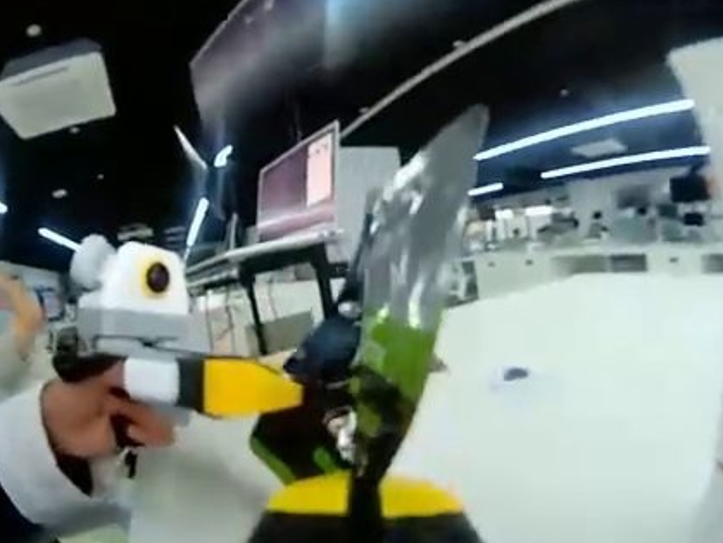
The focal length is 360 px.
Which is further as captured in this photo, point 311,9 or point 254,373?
point 311,9

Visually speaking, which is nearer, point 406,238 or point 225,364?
point 406,238

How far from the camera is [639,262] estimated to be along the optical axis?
2.00 meters

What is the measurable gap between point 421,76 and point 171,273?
12.369ft

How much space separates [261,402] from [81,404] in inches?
5.85

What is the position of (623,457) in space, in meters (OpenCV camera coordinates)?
(0.151, 0.100, 0.145)

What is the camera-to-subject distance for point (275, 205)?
0.90 metres

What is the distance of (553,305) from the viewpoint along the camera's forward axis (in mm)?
598

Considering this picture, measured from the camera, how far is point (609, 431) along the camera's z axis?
17.6 cm

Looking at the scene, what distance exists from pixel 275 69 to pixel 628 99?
4.55 m

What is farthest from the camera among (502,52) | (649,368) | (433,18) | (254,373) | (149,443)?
(502,52)

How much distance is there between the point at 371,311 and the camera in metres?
0.09

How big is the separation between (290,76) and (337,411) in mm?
755

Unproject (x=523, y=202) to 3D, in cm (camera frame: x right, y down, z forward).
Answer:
(245.5, -111.3, 508.6)

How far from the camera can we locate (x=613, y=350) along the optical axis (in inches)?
12.31

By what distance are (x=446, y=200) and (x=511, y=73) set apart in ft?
13.44

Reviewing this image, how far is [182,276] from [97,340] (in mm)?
77

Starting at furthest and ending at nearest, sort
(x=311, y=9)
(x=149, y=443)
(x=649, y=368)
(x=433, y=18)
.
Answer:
(x=433, y=18), (x=311, y=9), (x=649, y=368), (x=149, y=443)

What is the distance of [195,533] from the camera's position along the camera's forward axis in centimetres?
14.3

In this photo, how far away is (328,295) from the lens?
0.91 metres

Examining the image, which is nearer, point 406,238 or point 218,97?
point 406,238

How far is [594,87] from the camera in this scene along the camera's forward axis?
3133 millimetres

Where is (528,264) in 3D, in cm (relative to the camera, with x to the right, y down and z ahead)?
(132.5, -8.4, 266.5)
